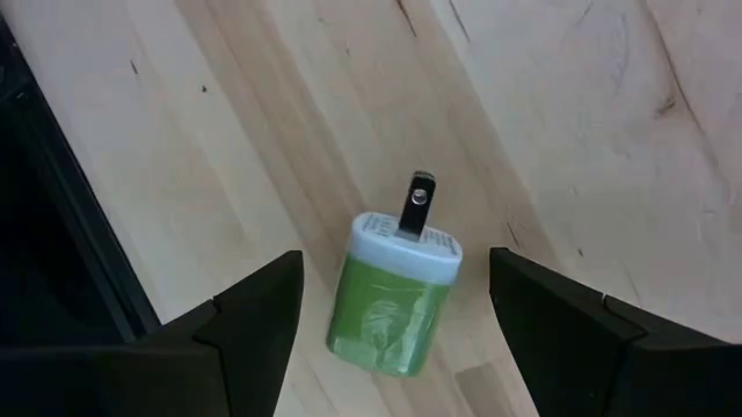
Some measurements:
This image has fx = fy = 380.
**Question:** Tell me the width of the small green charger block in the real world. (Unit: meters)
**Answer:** From the image, the width of the small green charger block is estimated at 0.027 m.

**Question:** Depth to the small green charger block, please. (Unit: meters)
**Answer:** By my estimate, the small green charger block is 0.091 m from the camera.

